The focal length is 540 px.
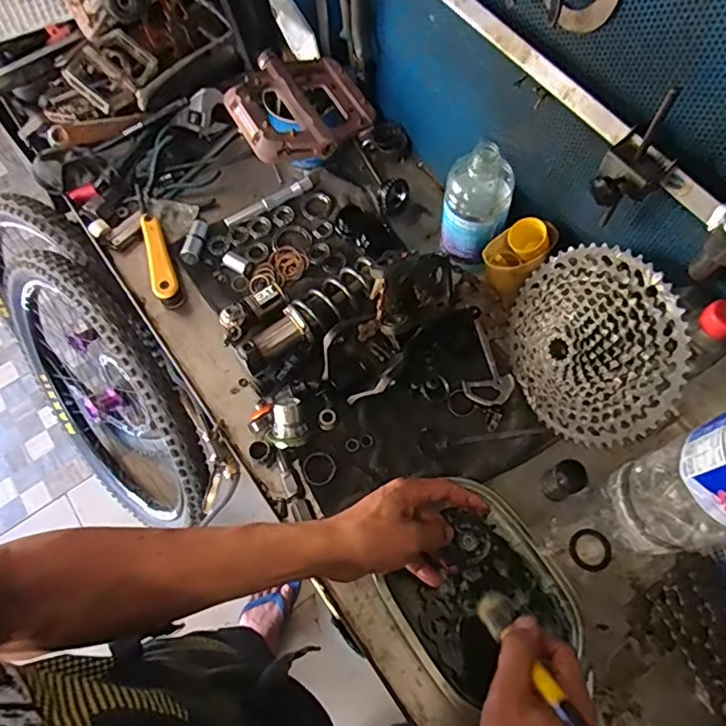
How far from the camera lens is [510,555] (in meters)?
0.54

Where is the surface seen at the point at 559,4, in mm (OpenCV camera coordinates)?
(155, -283, 428)

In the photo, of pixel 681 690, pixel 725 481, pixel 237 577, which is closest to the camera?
pixel 725 481

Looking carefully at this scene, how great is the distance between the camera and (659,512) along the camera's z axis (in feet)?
1.78

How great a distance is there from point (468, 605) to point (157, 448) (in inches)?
42.16

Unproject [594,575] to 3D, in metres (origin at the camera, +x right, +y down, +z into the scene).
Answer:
(0.235, 0.215, 0.550)

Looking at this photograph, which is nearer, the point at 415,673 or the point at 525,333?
the point at 415,673

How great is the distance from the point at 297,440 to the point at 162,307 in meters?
0.26

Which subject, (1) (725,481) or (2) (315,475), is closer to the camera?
(1) (725,481)

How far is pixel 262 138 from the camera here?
1.406 ft

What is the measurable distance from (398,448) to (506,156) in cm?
34.0

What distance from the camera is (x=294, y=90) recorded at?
447 millimetres

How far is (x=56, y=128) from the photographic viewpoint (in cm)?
73.1

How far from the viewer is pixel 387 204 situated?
72.8 centimetres

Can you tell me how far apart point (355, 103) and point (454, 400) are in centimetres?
32.6

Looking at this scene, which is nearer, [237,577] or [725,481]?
[725,481]

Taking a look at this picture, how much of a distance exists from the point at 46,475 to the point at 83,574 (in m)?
1.28

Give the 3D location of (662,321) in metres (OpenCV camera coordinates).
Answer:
(0.264, -0.036, 0.479)

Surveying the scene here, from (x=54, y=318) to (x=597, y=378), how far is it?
50.39 inches

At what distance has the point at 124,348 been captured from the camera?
3.040 feet

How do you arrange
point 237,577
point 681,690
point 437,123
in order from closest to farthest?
point 237,577 < point 681,690 < point 437,123

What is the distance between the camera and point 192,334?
668mm

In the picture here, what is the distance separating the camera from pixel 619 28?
1.386 ft
